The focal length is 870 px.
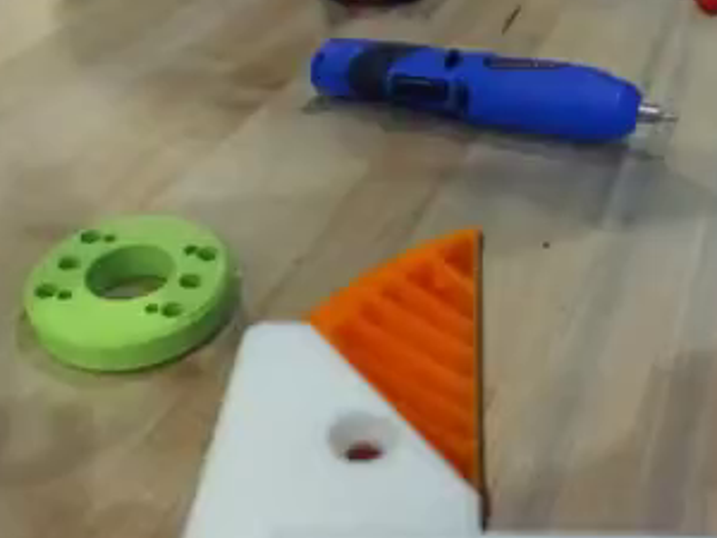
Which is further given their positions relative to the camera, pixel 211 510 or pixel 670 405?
pixel 670 405

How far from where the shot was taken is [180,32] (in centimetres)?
64.3

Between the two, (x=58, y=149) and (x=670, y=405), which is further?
(x=58, y=149)

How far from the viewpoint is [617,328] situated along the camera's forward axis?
39.8 centimetres

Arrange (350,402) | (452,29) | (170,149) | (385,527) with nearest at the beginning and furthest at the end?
(385,527), (350,402), (170,149), (452,29)

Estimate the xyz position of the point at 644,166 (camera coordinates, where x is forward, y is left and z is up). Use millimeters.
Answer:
(502, -171, 61)

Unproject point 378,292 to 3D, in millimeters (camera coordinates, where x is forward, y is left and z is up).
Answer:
(168, -4, -5)

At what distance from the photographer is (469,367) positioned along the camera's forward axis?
0.504 feet

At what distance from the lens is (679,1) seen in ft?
2.259

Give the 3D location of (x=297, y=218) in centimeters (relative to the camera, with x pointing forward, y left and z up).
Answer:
(46.9, 3.1, 2.7)

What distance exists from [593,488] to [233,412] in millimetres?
231

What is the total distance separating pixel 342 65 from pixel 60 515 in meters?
0.311

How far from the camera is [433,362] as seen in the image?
15.5 centimetres

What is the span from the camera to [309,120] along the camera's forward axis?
54.7 cm

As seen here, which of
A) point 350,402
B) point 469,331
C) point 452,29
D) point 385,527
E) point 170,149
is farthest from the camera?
point 452,29

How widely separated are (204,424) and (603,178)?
0.267 m

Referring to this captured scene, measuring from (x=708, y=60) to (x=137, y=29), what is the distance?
0.416m

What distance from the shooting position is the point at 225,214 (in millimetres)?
474

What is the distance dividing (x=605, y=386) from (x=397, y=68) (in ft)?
0.819

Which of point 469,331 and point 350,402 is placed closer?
point 350,402

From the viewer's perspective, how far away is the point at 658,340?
0.391 meters

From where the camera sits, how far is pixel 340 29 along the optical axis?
646mm

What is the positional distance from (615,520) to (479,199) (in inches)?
8.19
